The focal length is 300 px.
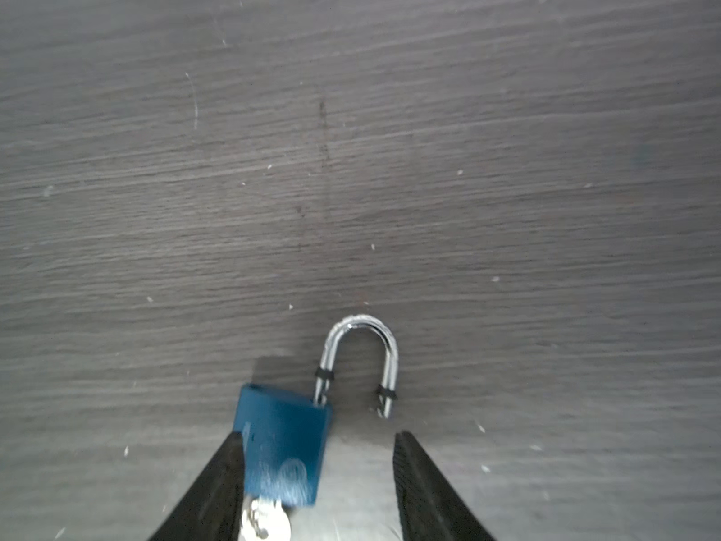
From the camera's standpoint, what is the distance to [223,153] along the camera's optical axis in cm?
14.0

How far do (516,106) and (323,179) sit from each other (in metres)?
0.09

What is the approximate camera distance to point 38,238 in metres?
0.13

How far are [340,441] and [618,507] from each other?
0.358 feet

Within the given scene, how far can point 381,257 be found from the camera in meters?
0.14

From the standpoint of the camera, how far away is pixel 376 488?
12.6 cm

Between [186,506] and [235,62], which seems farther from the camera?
[235,62]

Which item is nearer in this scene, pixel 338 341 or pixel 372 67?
pixel 338 341

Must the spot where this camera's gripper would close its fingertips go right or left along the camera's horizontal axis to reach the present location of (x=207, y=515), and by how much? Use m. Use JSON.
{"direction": "left", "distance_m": 0.019}

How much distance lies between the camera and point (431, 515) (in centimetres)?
6.9

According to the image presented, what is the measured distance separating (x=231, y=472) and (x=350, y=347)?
2.61 inches

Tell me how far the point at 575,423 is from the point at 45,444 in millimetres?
228

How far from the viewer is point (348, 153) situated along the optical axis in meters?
0.14

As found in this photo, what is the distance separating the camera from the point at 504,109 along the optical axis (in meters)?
0.15

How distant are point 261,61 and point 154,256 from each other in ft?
0.34

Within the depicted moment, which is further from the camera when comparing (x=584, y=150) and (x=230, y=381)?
(x=584, y=150)

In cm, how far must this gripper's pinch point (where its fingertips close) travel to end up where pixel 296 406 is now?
2.5

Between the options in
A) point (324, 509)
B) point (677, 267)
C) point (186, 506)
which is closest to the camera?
point (186, 506)

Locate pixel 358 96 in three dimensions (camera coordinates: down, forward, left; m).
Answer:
(-0.078, 0.147, 0.002)

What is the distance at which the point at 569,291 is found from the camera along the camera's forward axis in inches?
5.53

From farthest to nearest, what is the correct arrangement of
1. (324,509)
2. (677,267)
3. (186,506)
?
(677,267)
(324,509)
(186,506)

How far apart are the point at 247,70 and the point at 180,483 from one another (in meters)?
0.18

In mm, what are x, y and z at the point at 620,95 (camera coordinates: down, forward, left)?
(-73, 153, -115)

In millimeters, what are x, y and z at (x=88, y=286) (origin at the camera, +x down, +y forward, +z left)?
(7, 129, 130)

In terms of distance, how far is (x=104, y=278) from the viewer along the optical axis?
130mm

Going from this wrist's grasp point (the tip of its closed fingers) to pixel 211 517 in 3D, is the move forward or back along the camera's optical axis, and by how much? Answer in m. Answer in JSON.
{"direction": "back", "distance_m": 0.030}

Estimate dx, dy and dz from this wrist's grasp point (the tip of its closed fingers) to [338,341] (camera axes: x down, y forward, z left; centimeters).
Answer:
(-2.3, 3.4, -0.3)
